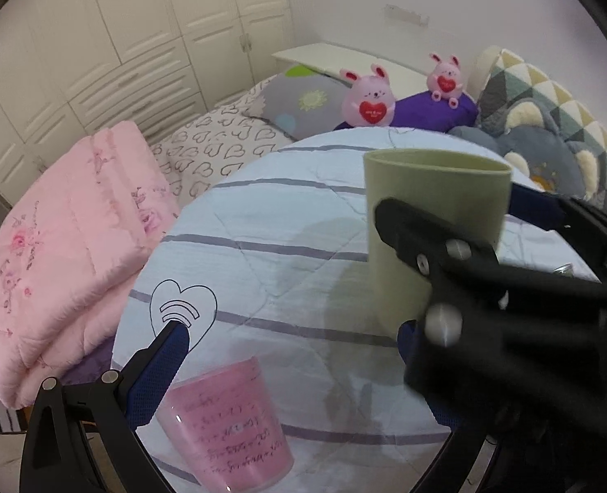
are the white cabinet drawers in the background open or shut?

the cabinet drawers are shut.

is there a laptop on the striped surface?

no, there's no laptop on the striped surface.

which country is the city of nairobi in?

nairobi is in kenya.

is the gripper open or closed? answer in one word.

open

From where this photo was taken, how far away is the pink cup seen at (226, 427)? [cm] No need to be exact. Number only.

9

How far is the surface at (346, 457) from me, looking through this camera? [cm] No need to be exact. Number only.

12

